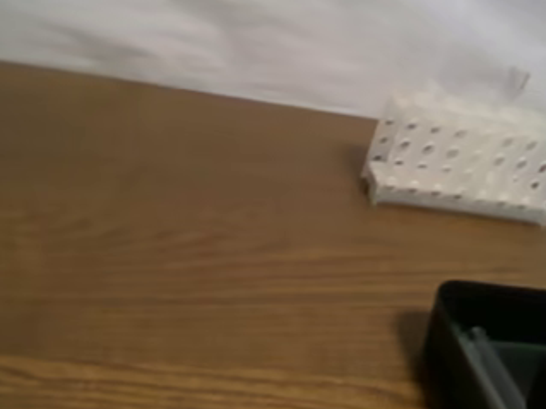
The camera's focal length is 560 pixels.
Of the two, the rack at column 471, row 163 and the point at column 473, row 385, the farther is the rack at column 471, row 163.
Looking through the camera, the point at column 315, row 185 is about 50.1 centimeters away.
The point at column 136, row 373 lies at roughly 29.5 centimeters from the camera.
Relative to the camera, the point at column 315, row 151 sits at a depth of 55.6 centimeters.
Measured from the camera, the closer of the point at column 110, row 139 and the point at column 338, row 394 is the point at column 338, row 394.
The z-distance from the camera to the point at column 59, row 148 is 46.1 centimeters.
